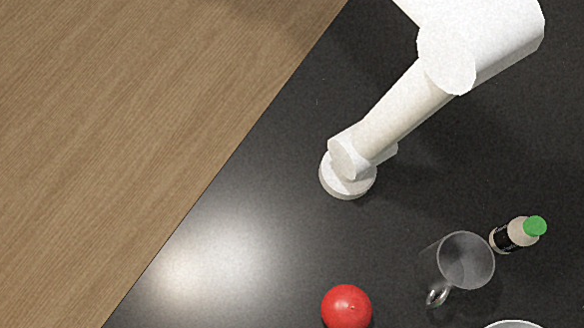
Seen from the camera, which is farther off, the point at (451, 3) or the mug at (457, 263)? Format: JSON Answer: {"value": "mug at (457, 263)"}
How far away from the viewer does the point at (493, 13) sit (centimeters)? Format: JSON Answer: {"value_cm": 46.5}
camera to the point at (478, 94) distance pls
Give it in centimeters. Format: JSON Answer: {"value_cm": 102.2}
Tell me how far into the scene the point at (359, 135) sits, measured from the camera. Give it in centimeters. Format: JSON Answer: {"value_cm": 74.5}
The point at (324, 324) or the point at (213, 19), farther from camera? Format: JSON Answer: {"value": "point at (213, 19)"}
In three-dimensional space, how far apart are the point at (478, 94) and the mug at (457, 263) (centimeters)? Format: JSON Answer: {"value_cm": 32.5}
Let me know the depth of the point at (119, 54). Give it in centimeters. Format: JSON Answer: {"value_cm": 190.9}
